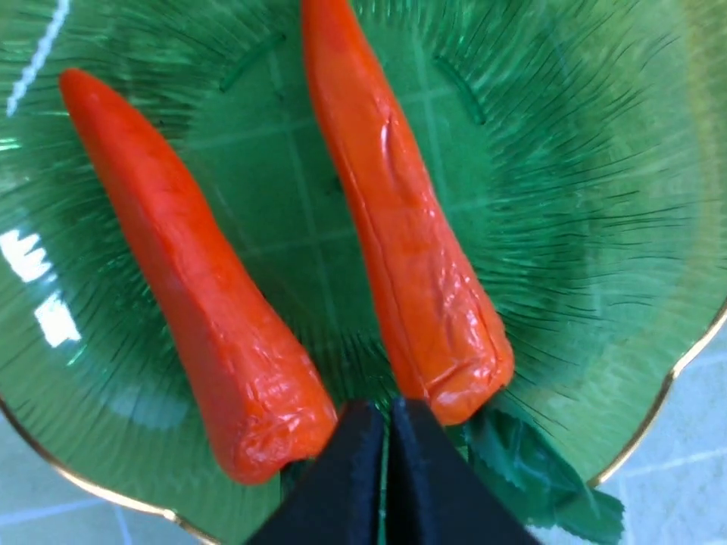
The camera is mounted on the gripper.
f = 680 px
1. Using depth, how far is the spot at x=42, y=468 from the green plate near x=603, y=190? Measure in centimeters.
Just about 22.2cm.
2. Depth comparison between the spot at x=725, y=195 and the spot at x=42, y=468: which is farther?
Looks like the spot at x=42, y=468.
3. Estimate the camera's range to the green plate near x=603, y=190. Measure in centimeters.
It's roughly 23.1cm from the lens.
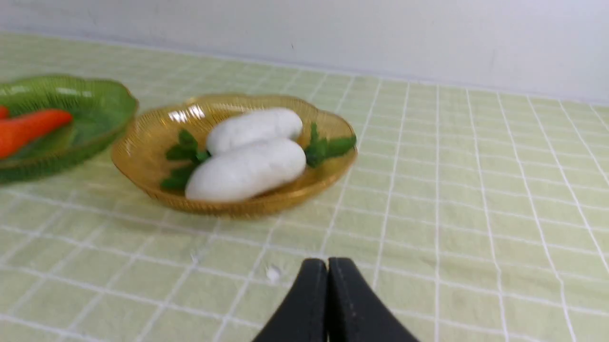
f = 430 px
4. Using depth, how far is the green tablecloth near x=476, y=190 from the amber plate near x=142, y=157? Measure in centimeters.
Just about 36.1cm.
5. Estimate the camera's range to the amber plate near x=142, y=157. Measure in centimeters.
It's roughly 46.2cm from the lens.
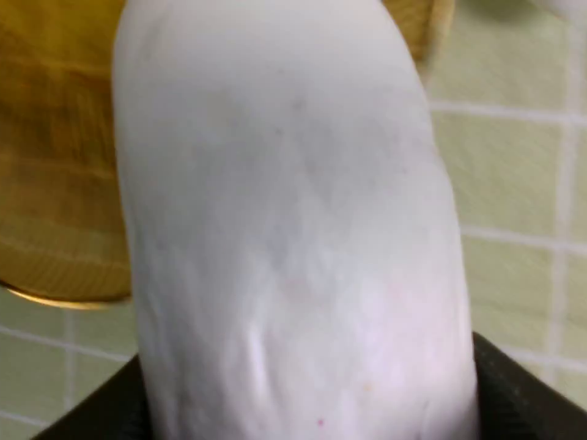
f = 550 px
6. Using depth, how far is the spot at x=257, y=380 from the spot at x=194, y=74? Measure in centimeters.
Just about 4.5cm.
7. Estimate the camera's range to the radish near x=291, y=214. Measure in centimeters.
It's roughly 7.6cm from the lens.
